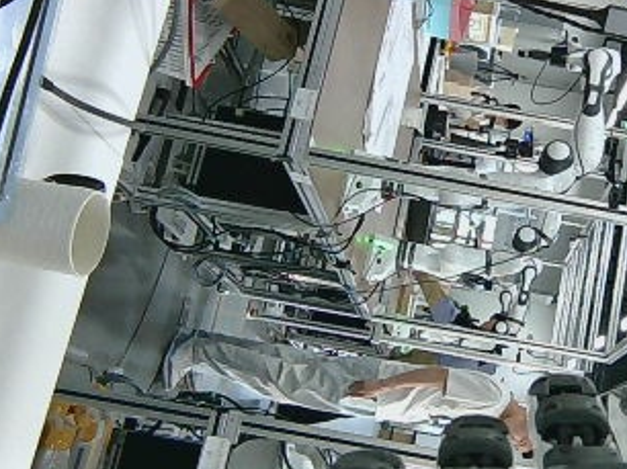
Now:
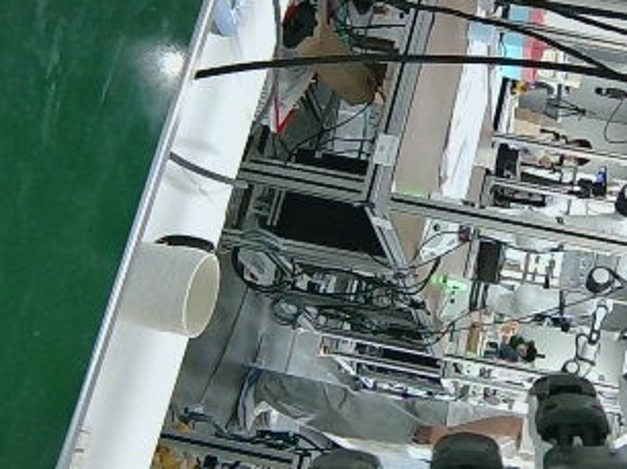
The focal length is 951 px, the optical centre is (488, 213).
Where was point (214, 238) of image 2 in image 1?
[108, 180]
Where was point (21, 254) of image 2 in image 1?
out of view
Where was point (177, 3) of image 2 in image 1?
out of view
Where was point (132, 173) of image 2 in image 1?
out of view
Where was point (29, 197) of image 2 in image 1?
out of view
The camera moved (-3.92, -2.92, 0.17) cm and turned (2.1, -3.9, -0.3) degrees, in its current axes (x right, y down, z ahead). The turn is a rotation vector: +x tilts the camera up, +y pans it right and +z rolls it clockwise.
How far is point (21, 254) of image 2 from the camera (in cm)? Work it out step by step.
Same point in image 1: out of view, so can't triangulate
Depth ≈ 26.7 cm
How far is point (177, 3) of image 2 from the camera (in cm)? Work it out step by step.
Same point in image 1: out of view, so can't triangulate
Depth ≈ 33.8 cm
